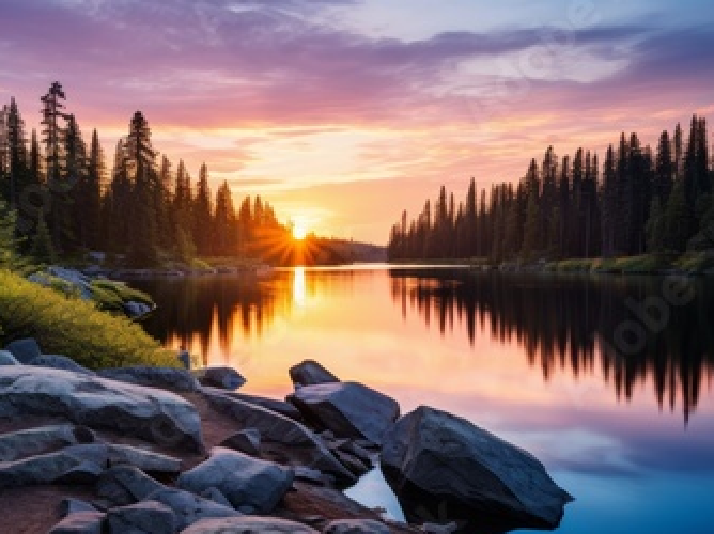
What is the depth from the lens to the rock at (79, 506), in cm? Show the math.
Opposite edges: (59, 513), (98, 508)
Physical size across the view ≈ 33.2 cm
Apparent size = sqrt((98 - 59)^2 + (513 - 508)^2) = 39 px
Focal length ≈ 600 px
Depth = focal length * physical size / apparent size = 600 * 33.2 / 39 = 510.8 cm
